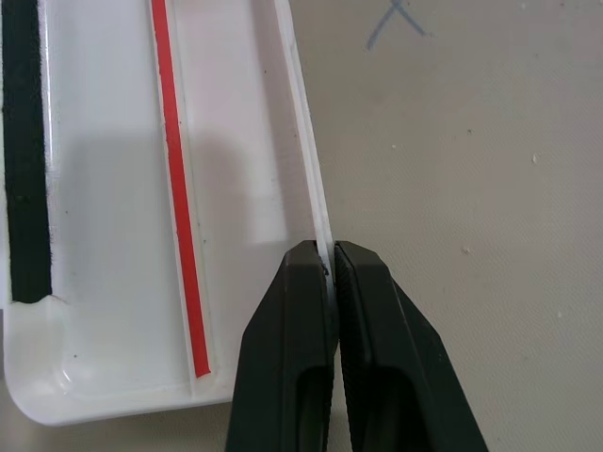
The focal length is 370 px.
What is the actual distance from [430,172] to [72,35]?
0.412ft

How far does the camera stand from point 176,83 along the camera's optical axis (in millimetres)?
120

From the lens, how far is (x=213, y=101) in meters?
0.119

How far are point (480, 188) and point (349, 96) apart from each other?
0.050 meters

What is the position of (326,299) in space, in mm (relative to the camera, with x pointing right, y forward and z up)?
(5, 70, -14)

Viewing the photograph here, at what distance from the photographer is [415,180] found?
113 millimetres

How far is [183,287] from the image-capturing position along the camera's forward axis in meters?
0.108

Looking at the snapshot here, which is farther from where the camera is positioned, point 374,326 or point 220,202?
point 220,202

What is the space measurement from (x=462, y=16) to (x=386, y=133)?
0.165 ft

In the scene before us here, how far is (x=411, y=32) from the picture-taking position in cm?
12.2

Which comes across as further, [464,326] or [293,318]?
[464,326]

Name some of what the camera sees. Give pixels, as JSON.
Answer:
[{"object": "pen-drawn cross", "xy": [397, 8]}]

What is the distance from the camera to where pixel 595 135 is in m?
0.112

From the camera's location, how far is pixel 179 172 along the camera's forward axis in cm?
11.4

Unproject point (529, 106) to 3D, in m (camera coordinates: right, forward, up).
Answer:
(0.073, 0.116, 0.039)

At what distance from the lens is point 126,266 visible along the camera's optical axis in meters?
0.110

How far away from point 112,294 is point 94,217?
0.96 inches
